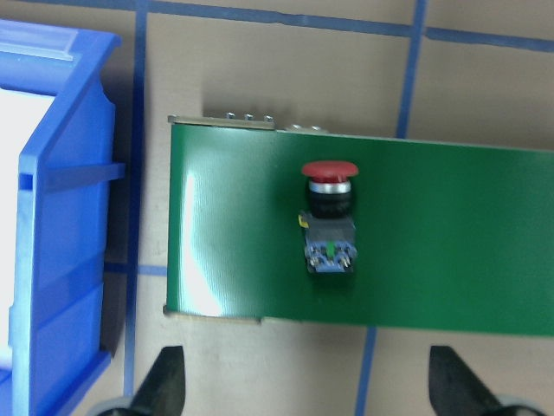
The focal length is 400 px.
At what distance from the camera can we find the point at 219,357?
0.407 meters

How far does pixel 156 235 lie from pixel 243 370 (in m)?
0.163

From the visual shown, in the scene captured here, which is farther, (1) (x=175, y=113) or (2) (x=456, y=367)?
(1) (x=175, y=113)

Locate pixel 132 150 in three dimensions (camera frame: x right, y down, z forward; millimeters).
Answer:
(-136, -55, 372)

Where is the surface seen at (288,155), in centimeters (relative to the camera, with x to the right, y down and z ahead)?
(0.7, -4.1, 30.3)

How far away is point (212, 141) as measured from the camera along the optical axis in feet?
0.988

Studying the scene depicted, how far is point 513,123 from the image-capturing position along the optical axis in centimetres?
36.3

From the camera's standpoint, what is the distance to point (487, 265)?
1.036 feet

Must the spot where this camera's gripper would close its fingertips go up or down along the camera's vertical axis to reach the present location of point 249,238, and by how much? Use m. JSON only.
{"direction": "up", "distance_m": 0.035}

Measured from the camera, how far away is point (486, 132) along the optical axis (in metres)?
0.364

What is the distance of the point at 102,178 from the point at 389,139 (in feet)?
0.752

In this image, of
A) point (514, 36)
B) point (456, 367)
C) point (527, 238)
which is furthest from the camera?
point (514, 36)

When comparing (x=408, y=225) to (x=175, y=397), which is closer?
(x=175, y=397)

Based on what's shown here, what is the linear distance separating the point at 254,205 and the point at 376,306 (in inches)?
4.98

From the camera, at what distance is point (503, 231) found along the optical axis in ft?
1.021

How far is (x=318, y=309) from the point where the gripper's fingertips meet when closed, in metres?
0.165

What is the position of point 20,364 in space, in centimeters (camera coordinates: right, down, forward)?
(-16.8, 10.0, 25.9)

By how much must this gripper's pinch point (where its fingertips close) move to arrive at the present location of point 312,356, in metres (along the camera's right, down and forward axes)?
(0.022, 0.091, 0.245)

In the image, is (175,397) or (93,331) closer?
(175,397)

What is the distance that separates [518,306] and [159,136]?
1.109ft

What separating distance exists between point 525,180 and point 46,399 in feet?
1.308

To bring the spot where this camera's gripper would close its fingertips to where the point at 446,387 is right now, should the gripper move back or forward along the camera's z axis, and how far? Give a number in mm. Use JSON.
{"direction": "back", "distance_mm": 30}

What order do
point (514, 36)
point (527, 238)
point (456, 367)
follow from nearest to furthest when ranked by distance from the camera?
point (456, 367) → point (527, 238) → point (514, 36)

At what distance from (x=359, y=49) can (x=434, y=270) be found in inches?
7.84

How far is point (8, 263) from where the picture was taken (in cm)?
35.7

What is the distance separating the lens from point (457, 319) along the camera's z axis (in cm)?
32.2

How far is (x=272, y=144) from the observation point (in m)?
0.302
